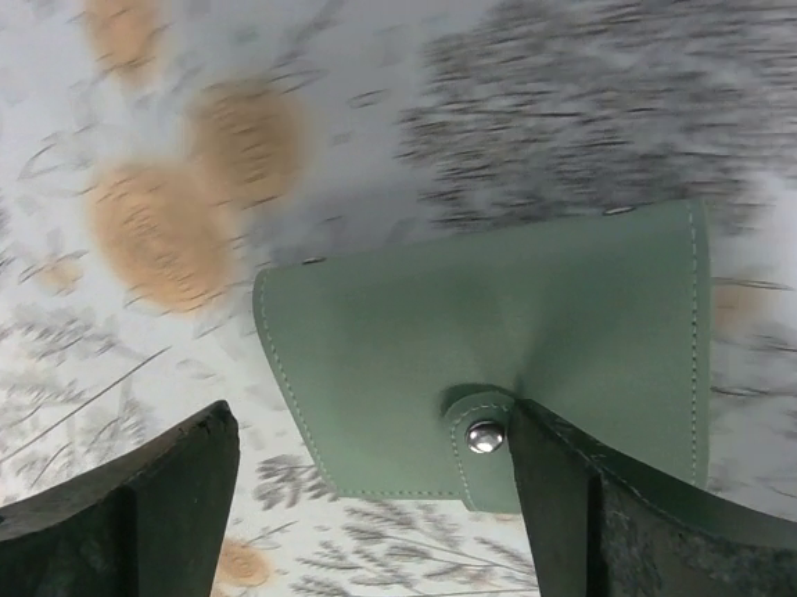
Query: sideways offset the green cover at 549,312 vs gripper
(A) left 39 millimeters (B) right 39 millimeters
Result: B
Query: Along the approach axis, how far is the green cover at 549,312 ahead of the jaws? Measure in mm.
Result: 9 millimeters.
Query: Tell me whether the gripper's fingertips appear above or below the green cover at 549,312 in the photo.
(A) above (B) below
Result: B
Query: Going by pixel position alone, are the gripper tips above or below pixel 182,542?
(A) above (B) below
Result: A
